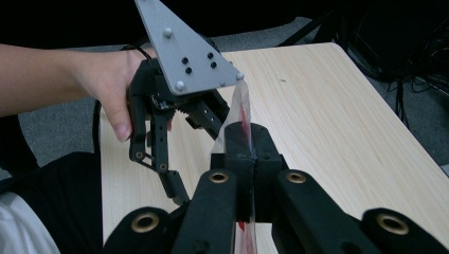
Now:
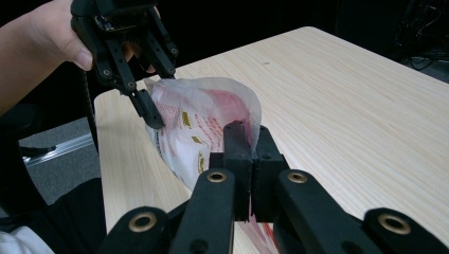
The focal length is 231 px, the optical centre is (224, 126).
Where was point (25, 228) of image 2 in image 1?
[21, 200]
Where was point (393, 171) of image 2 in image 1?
hidden
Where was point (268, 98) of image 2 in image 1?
[274, 126]
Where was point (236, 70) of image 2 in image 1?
[251, 79]
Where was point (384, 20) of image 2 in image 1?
[408, 35]
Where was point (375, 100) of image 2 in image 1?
[367, 158]
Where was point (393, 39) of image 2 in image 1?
[407, 56]
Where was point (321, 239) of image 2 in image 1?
on the gripper
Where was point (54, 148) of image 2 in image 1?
hidden
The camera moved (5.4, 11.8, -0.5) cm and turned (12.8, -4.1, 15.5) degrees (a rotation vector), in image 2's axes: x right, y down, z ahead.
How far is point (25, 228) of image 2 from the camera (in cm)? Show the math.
In image 1: (21, 200)
Lens distortion: small
With the camera's turn undone = (21, 200) rotated by (-12.8, 4.1, -15.5) degrees = (60, 311)
Disparity in y = 311 - 228 = 83 px
Pixels from centre = 311 - 126 = 185 px
Depth = (focal length * move down - pixels from centre * move ahead) / disparity = (231 * 11.8 - 185 * (-0.5)) / 83 = (2725.8 - (-92.5)) / 83 = 2818.3 / 83 = 34.0 cm
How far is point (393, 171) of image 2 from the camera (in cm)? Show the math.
In image 1: hidden, so can't triangulate
Depth by eye ~ 29.8 cm
